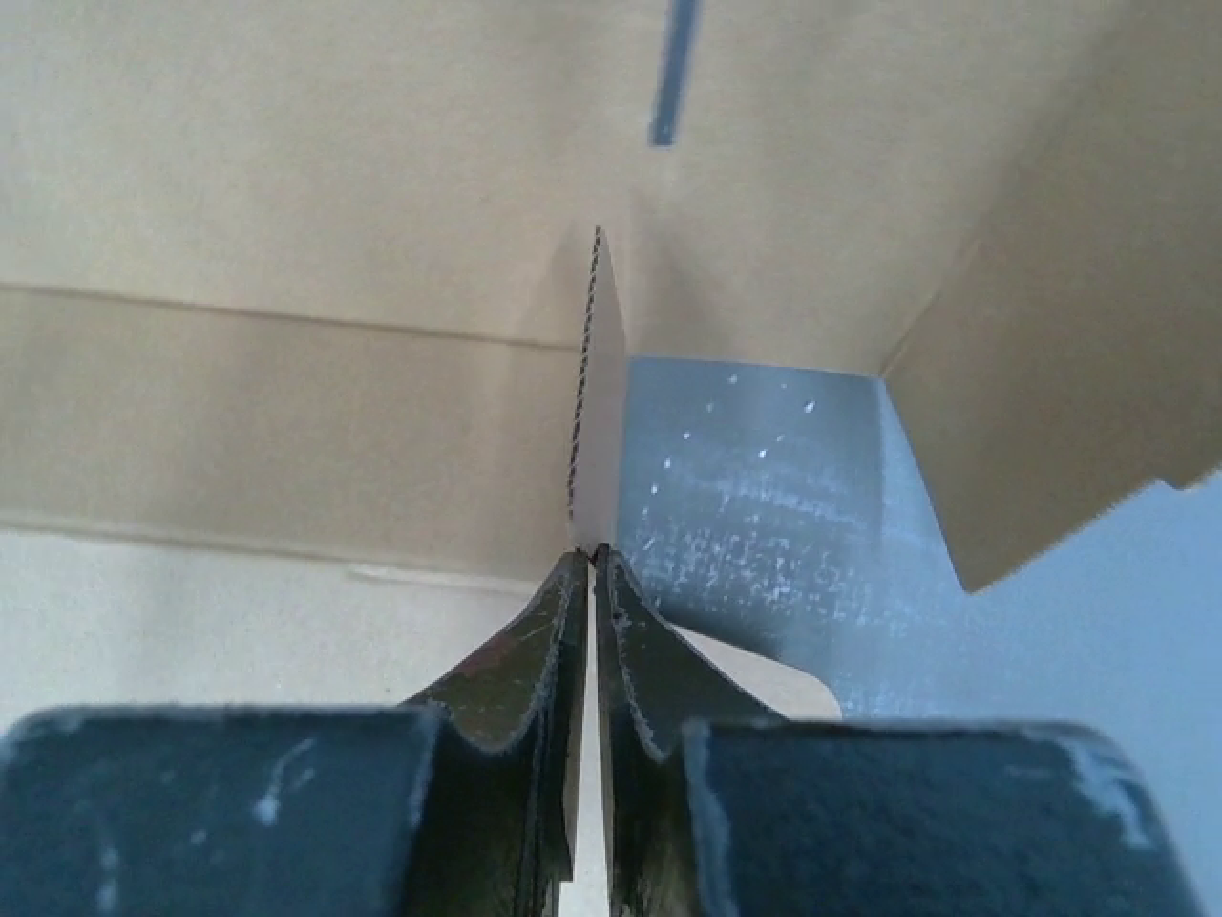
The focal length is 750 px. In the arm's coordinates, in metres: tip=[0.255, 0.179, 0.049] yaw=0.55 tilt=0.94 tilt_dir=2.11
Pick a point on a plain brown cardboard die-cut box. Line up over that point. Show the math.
Plain brown cardboard die-cut box: pixel (294, 262)
Going straight down, the gripper lands at: (591, 556)
Error right in the picture ~ -0.067 m
Error up in the picture ~ 0.065 m
Picture right, in the arm's axes = (cos(yaw), sin(yaw)) = (cos(0.55), sin(0.55)) = (0.853, 0.523)
Picture up, in the arm's axes = (-sin(yaw), cos(yaw)) = (-0.523, 0.853)
Move = error right * picture right + error up * picture up = -0.067 * (0.853, 0.523) + 0.065 * (-0.523, 0.853) = (-0.091, 0.020) m
Target = tip + move = (0.255, 0.179) + (-0.091, 0.020) = (0.164, 0.199) m
Length of the move = sqrt((-0.091)**2 + 0.020**2) = 0.093 m
Lined up before the move (within 0.02 m)? 0.093 >= 0.02, so no
